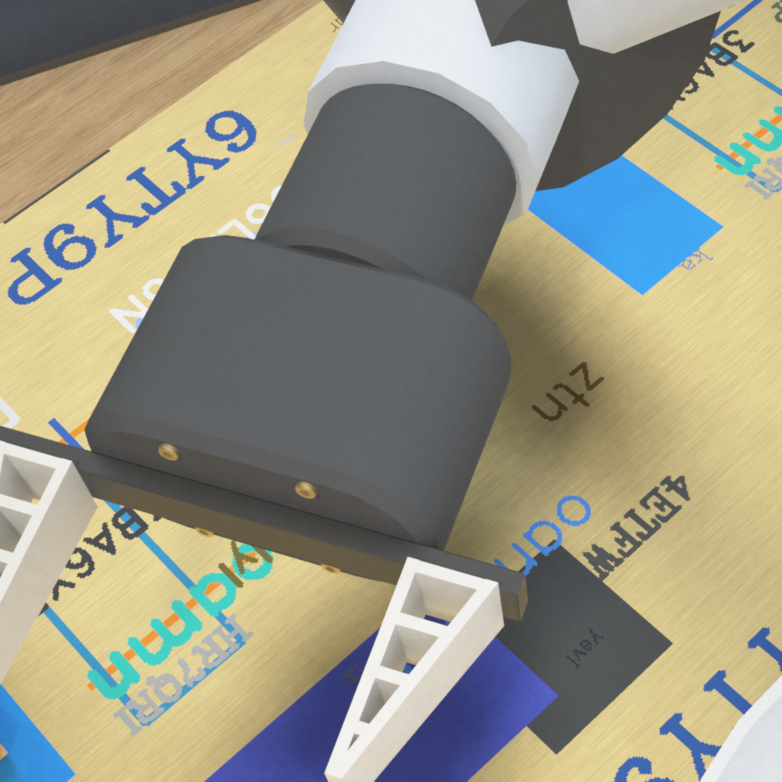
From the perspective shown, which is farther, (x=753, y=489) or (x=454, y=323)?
(x=753, y=489)

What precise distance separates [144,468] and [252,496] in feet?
0.09

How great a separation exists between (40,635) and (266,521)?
14.6 cm

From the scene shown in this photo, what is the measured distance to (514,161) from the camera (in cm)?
40.9

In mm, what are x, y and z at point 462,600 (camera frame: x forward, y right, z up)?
(345, 16, -46)

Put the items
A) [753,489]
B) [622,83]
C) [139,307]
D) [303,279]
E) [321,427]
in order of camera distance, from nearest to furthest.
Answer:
[321,427]
[303,279]
[622,83]
[753,489]
[139,307]

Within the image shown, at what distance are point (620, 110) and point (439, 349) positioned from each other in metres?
0.13

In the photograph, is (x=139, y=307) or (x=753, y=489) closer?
(x=753, y=489)

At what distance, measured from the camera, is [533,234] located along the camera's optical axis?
0.54 meters

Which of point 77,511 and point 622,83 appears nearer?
point 77,511

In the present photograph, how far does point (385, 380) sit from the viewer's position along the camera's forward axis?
0.35 m

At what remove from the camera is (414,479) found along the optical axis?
1.131 ft

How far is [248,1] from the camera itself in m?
1.87

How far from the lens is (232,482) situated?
1.176 ft

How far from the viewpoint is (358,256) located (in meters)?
0.37

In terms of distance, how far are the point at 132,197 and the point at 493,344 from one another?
23.7cm

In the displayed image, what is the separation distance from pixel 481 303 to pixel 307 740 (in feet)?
0.53

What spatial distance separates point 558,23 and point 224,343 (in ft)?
0.41

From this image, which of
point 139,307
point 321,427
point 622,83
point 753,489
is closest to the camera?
point 321,427

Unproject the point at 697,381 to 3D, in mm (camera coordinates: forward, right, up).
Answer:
(501, 98, 3)

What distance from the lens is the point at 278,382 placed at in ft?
1.16

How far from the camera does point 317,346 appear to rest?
35.8cm

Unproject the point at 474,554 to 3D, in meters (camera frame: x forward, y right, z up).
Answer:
(0.475, 0.025, -0.049)
